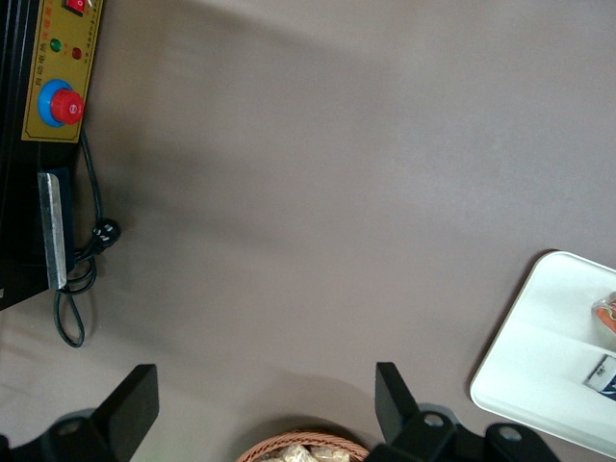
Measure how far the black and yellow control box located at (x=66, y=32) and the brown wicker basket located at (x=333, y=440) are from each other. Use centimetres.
62.9 cm
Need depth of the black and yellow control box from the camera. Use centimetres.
42.6 cm
